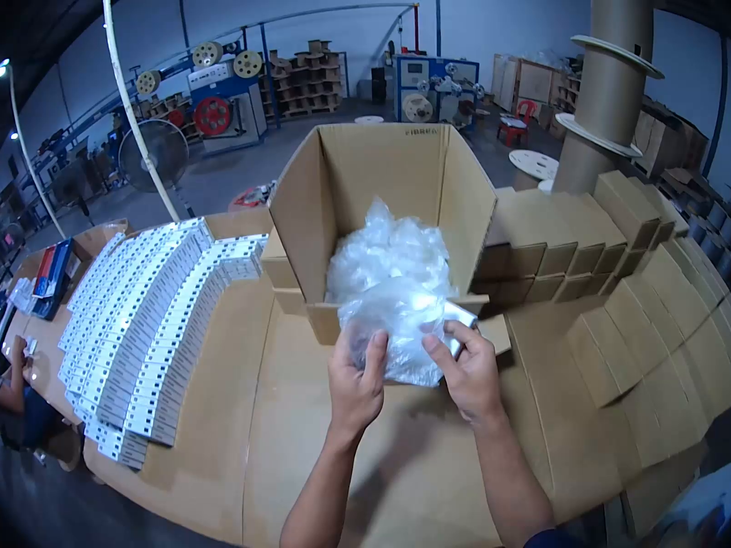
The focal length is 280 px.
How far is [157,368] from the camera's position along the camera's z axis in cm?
48.6

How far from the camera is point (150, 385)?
0.453 meters

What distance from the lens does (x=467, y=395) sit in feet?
0.867

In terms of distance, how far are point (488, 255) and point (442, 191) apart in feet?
0.694

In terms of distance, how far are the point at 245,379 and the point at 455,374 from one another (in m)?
0.490

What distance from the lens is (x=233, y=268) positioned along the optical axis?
2.461 ft

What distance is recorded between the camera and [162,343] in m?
0.530

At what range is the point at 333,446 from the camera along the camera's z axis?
0.893ft

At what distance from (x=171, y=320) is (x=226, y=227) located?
328 mm

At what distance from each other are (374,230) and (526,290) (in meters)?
0.403

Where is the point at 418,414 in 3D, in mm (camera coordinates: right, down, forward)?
(103, 277, 499)

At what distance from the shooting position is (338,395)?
0.279m

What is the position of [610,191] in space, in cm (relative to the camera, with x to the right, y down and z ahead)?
(68.2, -23.2, 53.6)

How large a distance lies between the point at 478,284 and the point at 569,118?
2.545 ft

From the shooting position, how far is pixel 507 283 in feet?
1.974

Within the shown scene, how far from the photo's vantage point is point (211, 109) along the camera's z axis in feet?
12.018

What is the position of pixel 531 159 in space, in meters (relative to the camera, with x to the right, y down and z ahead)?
(0.867, -0.606, 1.204)

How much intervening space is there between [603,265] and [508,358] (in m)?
0.370
